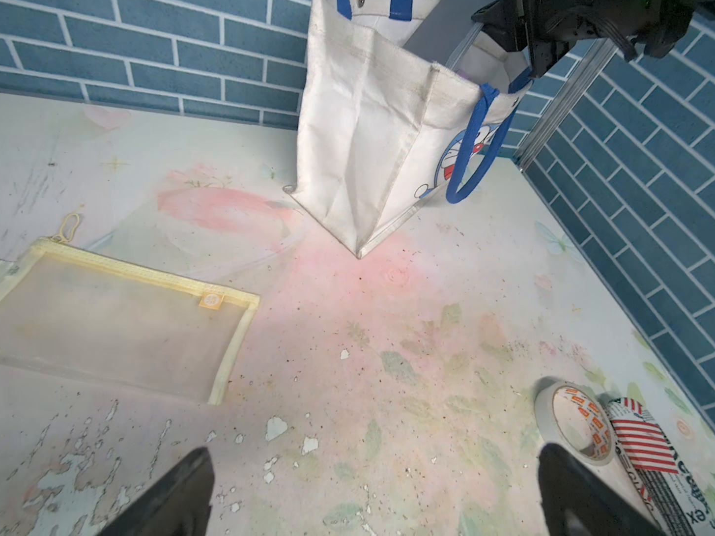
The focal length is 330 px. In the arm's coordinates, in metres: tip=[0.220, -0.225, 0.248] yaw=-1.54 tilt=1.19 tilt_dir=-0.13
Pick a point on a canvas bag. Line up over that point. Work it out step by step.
Canvas bag: pixel (363, 141)
Where the gripper would land: (267, 519)
Error right in the picture ≈ 0.027 m
Error up in the picture ≈ 0.333 m
Picture right, in the arm's axes = (cos(yaw), sin(yaw)) = (cos(-1.54), sin(-1.54)) = (0.031, -1.000)
Picture up, in the arm's axes = (-sin(yaw), cos(yaw)) = (1.000, 0.031)
Move = error right · picture right + error up · picture up = 0.027 · (0.031, -1.000) + 0.333 · (1.000, 0.031) = (0.334, -0.017) m
Target = tip + move = (0.220, -0.225) + (0.334, -0.017) = (0.554, -0.242) m
Distance to move = √(0.334² + (-0.017)²) = 0.334 m
Lined up before the move (within 0.02 m)? 0.334 ≥ 0.02, so no
